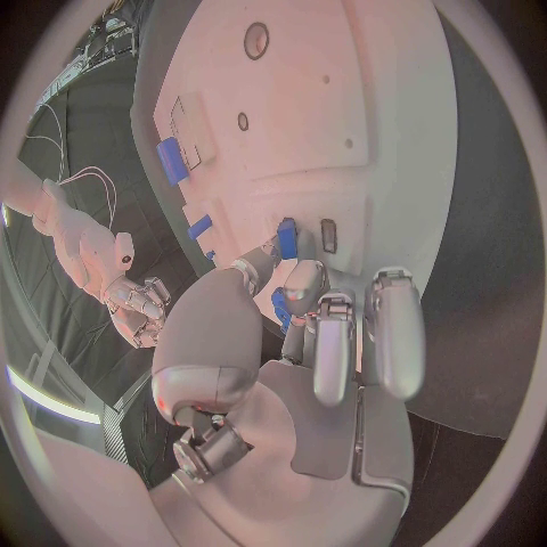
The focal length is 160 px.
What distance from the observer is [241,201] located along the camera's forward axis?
0.561 ft

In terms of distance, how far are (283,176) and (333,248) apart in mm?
62

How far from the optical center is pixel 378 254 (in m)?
0.099

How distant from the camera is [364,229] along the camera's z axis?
92mm

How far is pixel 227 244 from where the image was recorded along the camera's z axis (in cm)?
23.4

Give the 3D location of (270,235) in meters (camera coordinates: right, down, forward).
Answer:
(-0.006, -0.033, 0.161)

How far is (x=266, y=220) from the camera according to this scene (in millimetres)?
153

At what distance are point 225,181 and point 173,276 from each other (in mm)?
1160

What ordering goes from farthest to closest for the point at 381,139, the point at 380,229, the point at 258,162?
the point at 258,162
the point at 380,229
the point at 381,139

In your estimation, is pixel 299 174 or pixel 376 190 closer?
pixel 376 190

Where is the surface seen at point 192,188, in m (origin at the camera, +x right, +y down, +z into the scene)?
(-0.148, -0.122, 0.236)

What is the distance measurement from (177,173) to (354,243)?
26.1 cm

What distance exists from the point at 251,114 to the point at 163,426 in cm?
125.5

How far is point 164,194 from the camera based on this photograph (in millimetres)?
385

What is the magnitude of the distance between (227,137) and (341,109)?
11.1 centimetres

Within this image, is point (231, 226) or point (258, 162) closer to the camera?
point (258, 162)

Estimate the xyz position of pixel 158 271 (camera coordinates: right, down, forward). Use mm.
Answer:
(-845, -20, 938)

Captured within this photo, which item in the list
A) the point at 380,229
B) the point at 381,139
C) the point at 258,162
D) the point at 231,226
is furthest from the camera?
the point at 231,226

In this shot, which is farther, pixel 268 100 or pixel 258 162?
pixel 258 162

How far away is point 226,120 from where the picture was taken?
0.112m

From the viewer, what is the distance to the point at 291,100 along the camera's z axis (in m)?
0.072

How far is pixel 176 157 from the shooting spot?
7.36 inches

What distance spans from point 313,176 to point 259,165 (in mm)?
48
